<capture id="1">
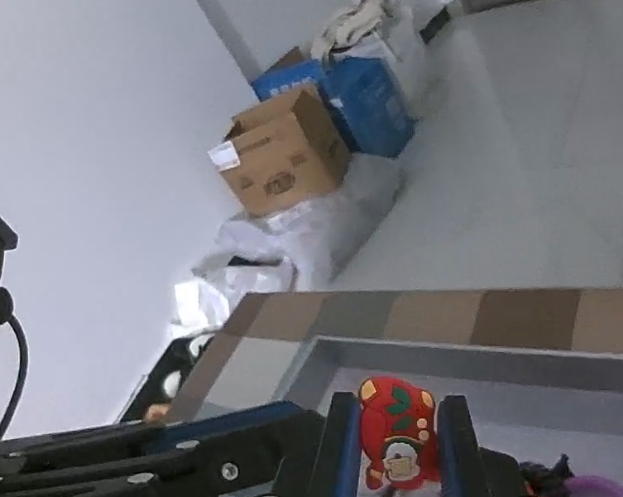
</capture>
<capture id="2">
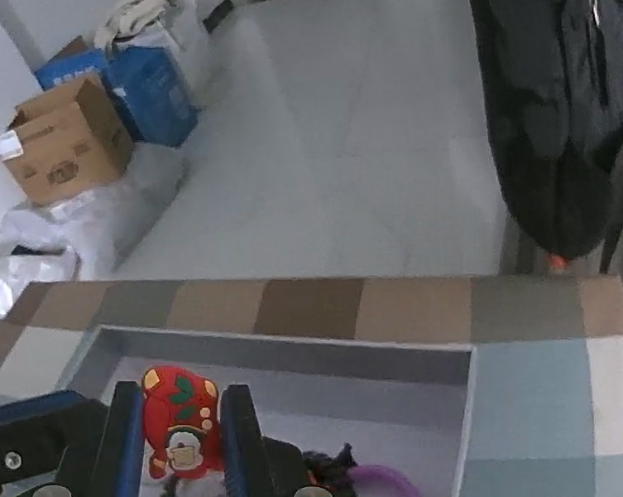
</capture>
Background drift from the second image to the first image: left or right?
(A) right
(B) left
(A)
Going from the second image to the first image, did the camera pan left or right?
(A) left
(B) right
(A)
